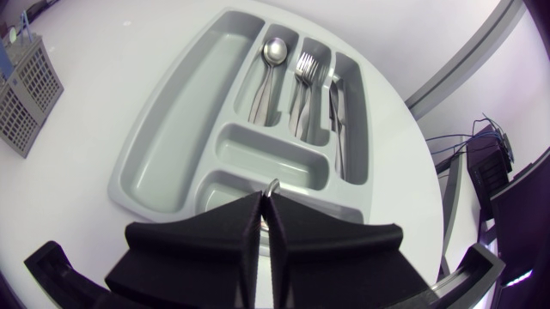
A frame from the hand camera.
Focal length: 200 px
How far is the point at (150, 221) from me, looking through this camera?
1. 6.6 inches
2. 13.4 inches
1
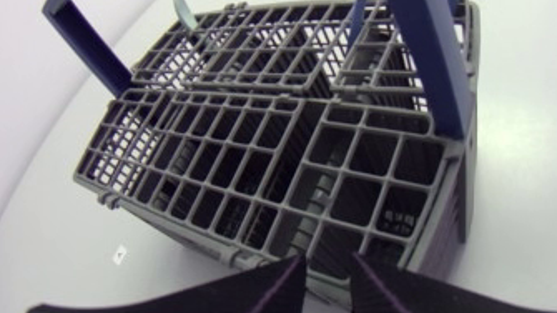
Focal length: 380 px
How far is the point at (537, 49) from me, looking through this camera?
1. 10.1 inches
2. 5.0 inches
1
